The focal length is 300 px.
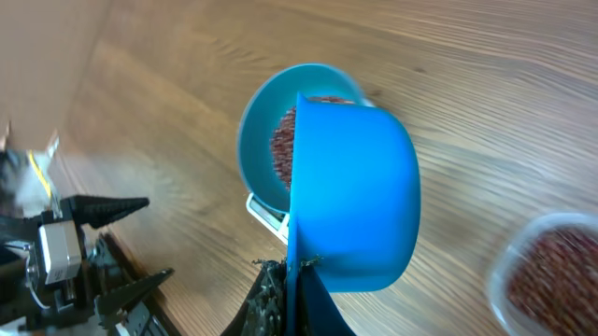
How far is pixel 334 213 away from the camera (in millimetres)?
99

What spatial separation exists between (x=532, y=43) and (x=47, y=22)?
39.05 inches

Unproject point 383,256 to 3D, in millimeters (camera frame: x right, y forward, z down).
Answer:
(30, 105, 31)

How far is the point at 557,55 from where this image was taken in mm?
304

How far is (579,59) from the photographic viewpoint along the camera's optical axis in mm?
295

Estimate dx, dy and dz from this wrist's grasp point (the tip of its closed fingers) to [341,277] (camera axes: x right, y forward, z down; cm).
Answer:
(1.6, 1.2, 0.4)

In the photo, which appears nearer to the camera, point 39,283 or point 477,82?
point 39,283

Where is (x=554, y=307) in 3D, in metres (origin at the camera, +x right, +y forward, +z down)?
(0.220, 0.256, 0.120)

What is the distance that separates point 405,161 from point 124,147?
73.1cm

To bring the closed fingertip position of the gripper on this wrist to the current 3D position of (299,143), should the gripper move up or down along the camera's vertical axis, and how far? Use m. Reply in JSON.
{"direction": "up", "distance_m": 0.043}

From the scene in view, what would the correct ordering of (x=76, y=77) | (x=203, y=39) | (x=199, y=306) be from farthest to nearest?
(x=76, y=77) > (x=203, y=39) > (x=199, y=306)

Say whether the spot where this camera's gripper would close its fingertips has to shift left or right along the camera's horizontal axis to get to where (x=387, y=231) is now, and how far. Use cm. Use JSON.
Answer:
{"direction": "right", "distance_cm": 3.1}

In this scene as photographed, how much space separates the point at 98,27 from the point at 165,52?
0.331 metres

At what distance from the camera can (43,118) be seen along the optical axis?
833mm

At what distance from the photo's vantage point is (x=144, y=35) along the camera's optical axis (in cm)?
72.1

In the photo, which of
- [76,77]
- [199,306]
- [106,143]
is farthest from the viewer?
[76,77]

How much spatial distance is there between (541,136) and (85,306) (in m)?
0.498

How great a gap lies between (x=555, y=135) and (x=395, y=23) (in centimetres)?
22.6

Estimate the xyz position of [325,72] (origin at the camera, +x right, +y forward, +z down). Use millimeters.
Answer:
(32, 332, -103)

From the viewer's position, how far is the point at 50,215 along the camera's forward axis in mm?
271

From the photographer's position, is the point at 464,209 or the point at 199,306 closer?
the point at 464,209

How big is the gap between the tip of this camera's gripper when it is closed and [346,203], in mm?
29

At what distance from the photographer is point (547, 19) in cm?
31.3

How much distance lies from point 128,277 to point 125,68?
1.622 feet

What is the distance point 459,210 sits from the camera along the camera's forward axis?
0.330m

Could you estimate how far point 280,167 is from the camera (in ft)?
1.287

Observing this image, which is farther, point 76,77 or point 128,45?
point 76,77
